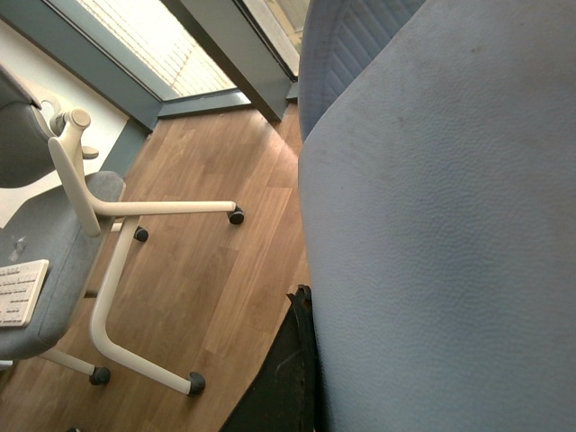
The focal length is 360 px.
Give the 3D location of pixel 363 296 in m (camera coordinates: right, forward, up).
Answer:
(0.015, 0.071, -0.015)

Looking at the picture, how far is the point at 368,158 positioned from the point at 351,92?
0.019 metres

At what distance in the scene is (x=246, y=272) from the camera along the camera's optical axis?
0.980 m

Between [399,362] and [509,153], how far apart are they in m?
0.042

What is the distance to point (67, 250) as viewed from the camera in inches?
26.58

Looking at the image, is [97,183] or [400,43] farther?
[97,183]

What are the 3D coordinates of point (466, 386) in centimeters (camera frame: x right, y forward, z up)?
(3.1, 6.2, -2.9)

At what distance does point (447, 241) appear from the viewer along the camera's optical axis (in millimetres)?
65

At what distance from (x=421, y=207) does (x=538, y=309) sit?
26mm

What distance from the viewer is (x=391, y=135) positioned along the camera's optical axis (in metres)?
0.072

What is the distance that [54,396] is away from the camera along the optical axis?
3.702 ft

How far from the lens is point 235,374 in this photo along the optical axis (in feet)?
2.749

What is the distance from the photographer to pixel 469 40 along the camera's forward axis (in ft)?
0.222

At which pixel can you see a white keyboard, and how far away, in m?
(19, 293), 0.679 m

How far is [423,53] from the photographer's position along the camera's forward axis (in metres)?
0.071

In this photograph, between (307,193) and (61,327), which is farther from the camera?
(61,327)

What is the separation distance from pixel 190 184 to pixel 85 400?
768 millimetres

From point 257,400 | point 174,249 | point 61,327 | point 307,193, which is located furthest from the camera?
point 174,249
